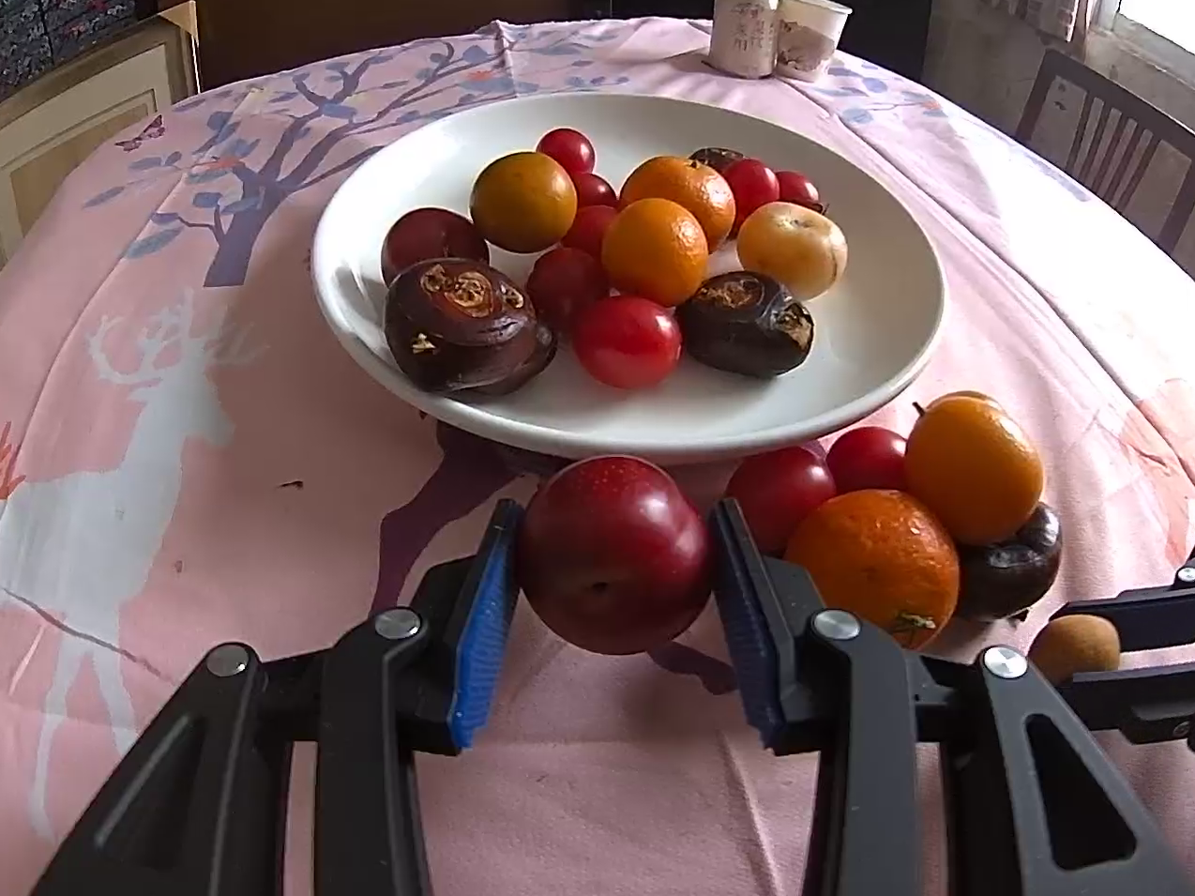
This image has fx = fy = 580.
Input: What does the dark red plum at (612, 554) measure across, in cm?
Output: Roughly 3.7 centimeters.
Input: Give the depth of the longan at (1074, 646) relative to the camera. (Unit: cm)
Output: Roughly 9.9 centimeters.
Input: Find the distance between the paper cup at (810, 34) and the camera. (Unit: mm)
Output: Roughly 460 millimeters.
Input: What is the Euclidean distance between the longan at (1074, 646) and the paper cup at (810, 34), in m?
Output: Roughly 0.539 meters.
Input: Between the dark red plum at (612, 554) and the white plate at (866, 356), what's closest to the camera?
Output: The dark red plum.
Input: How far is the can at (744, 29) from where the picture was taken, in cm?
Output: Roughly 45.5 centimeters.
